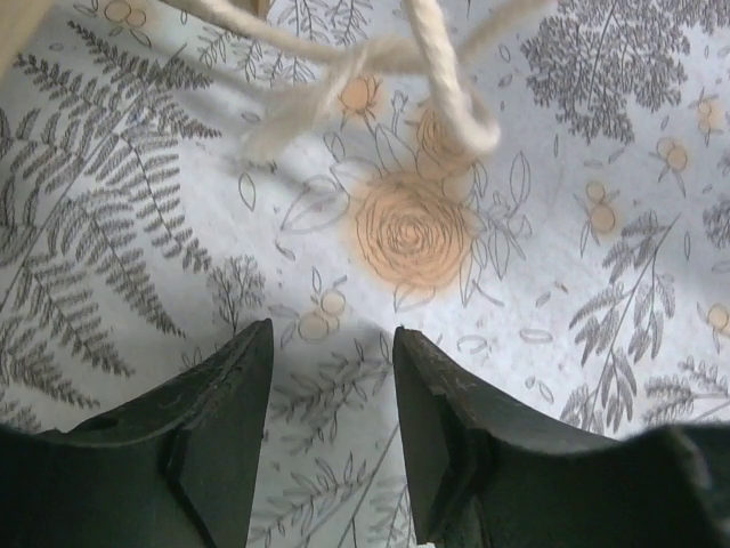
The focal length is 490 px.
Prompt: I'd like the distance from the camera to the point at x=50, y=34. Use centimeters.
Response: 15.4 centimeters

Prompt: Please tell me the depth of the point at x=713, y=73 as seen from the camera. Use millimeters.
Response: 222 millimeters

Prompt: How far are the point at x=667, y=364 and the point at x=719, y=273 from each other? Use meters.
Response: 0.046 meters

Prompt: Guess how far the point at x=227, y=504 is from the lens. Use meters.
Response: 0.087 meters

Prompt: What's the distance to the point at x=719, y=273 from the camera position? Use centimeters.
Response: 20.1 centimeters

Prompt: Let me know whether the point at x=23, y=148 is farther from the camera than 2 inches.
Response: yes

